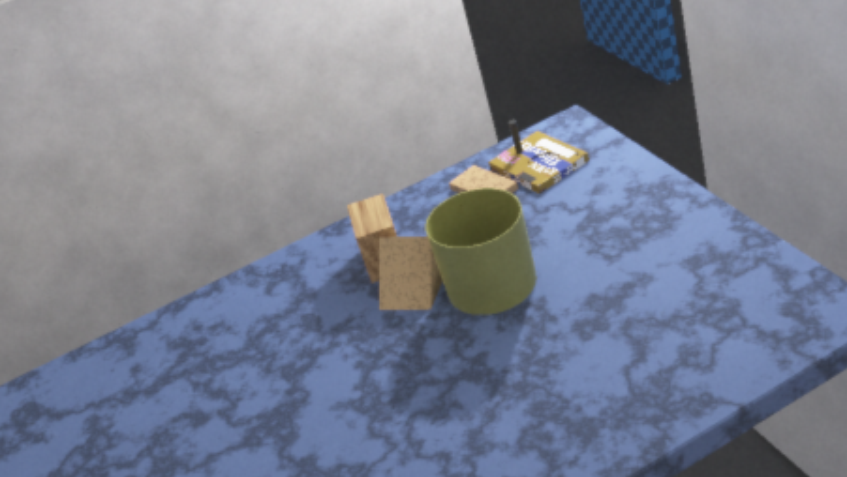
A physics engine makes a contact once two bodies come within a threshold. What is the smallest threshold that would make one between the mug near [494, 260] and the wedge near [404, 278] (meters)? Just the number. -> 0.008
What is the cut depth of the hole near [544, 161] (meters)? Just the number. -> 0.003
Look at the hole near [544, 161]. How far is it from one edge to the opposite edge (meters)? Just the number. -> 0.040
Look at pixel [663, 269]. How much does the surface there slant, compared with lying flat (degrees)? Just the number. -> 0
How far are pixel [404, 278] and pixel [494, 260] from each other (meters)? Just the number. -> 0.122
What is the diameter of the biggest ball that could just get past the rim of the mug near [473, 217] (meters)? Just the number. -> 0.095
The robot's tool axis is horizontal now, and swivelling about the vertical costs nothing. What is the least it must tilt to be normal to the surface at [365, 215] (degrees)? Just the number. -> 90
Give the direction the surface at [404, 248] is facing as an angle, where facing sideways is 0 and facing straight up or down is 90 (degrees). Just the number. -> 41
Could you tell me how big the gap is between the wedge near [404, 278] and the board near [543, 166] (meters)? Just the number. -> 0.164
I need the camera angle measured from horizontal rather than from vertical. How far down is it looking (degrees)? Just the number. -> 35
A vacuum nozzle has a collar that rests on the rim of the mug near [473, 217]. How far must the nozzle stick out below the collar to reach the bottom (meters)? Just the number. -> 0.085
